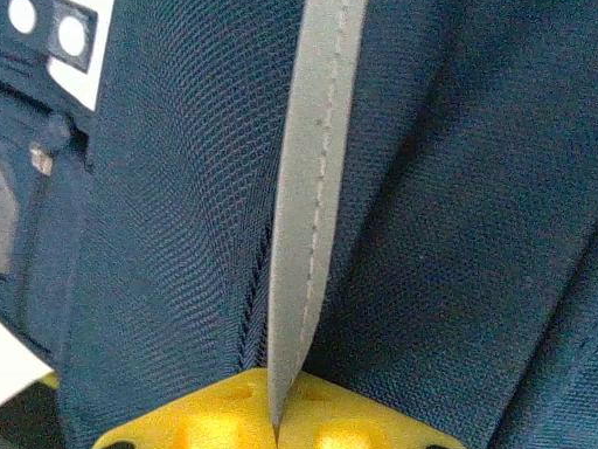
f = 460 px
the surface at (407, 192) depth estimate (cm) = 10.2
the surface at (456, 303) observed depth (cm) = 10.2
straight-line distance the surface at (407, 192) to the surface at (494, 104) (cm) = 2.6
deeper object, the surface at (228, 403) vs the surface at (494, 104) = surface at (494, 104)
